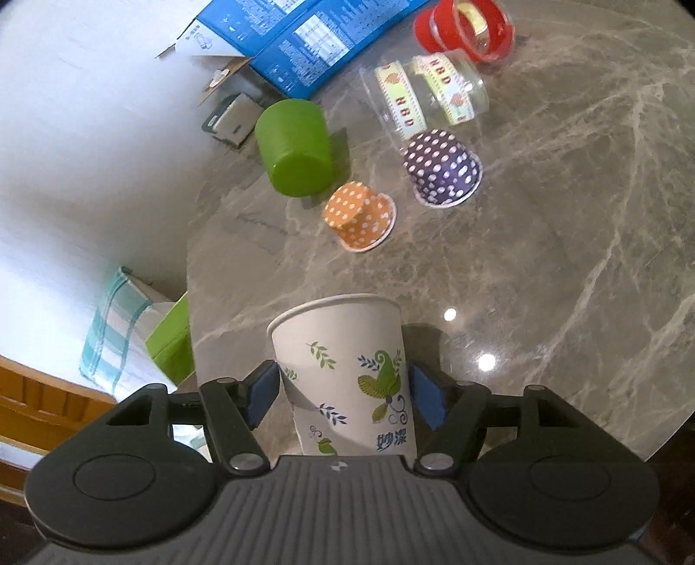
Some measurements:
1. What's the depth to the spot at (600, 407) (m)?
0.101 meters
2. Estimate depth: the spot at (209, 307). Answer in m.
0.352 meters
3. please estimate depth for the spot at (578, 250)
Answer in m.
0.131 meters
